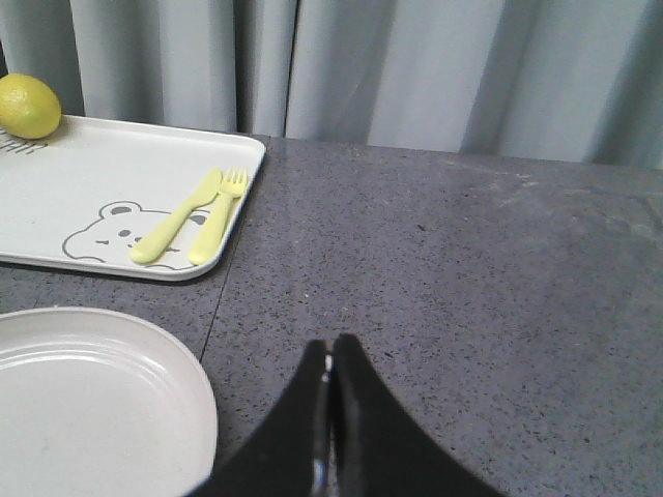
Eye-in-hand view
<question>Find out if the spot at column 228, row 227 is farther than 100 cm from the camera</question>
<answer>no</answer>
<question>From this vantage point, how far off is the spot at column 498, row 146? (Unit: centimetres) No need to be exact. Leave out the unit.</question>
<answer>70</answer>
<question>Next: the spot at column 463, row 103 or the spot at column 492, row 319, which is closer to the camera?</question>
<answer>spot at column 492, row 319</answer>
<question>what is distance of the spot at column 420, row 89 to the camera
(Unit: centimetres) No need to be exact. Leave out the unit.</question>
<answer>64</answer>
